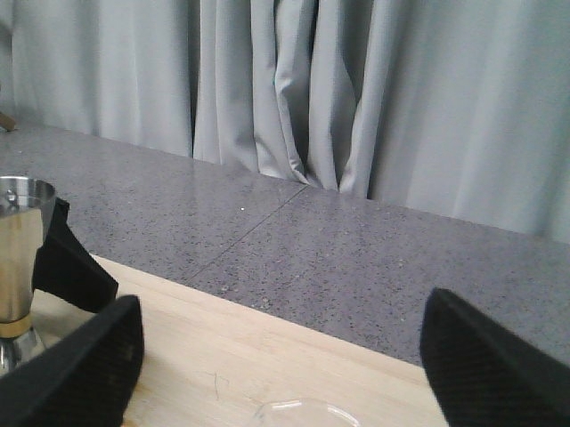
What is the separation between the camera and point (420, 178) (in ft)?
1.952

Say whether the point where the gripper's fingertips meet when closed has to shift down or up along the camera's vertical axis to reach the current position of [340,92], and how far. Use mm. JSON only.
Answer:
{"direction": "up", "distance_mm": 176}

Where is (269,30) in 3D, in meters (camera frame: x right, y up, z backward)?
(-0.024, 0.223, -0.564)

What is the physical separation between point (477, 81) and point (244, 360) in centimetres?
43.0

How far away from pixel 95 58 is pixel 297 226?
1.586ft

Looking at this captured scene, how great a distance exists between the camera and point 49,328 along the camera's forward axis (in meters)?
0.277

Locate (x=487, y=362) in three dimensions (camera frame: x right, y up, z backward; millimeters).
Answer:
(40, -32, -88)

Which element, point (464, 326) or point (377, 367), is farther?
point (377, 367)

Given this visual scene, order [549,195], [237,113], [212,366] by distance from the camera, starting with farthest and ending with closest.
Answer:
1. [237,113]
2. [549,195]
3. [212,366]

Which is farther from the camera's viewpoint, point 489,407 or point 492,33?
point 492,33

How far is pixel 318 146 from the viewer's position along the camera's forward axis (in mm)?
597

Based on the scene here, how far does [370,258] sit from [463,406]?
34.6 centimetres

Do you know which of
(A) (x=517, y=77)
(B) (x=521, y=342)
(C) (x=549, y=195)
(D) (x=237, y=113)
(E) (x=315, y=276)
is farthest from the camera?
(D) (x=237, y=113)

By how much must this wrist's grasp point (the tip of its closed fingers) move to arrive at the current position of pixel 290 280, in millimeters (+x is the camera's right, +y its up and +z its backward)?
(2, -36, -270)

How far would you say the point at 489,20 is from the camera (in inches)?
19.60

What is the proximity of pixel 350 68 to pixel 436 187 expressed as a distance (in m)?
0.193

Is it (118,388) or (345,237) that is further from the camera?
(345,237)

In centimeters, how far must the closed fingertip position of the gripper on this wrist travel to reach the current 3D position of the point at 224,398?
14.5

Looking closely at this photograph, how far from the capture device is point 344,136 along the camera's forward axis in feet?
1.950

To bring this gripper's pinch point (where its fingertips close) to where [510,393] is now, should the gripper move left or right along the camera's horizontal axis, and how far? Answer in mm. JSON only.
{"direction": "right", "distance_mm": 39}

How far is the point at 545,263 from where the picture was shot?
46.6cm

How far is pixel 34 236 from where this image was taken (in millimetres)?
184

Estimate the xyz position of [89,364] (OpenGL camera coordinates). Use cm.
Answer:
(-3.9, -3.1, -8.6)

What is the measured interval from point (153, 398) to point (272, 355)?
0.073 metres

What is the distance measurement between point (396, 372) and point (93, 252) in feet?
0.938

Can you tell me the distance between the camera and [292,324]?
0.301m

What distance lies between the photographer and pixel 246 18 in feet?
1.953
